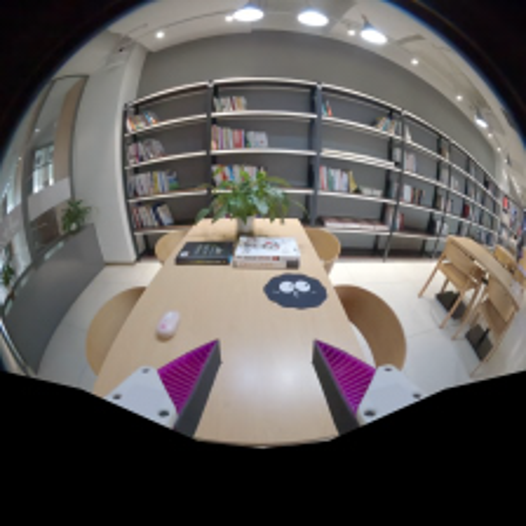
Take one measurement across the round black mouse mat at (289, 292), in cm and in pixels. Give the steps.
Physical size ≈ 20.7 cm
Edge pixels: (266, 292), (325, 292)
Apparent size = 325 − 266 = 59 px
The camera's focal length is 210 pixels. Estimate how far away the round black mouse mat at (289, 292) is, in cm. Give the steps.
Depth = focal length × physical size ÷ apparent size = 210 × 20.7 ÷ 59 = 73.7 cm
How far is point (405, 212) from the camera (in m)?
2.426
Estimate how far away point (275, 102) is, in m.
1.791
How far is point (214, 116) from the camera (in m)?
1.652
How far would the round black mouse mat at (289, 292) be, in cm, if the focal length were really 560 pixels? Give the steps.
Depth = focal length × physical size ÷ apparent size = 560 × 20.7 ÷ 59 = 196.5 cm
